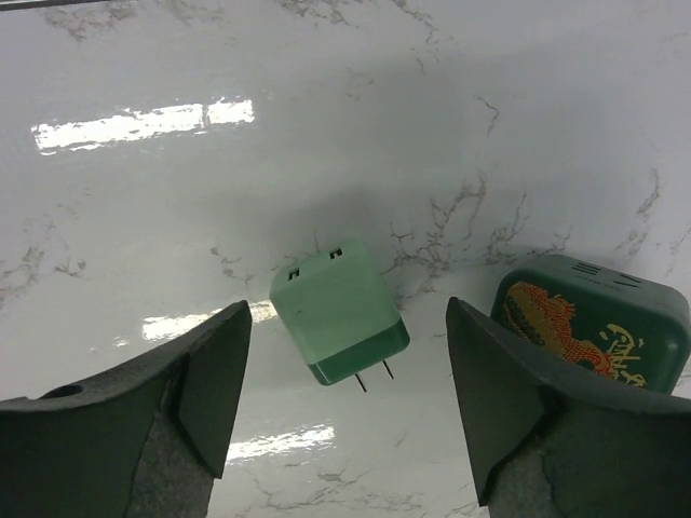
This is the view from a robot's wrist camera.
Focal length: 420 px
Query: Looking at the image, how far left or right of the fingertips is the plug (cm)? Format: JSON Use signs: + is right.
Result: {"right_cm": -0.6}
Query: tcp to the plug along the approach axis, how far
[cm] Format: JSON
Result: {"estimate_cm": 0.6}
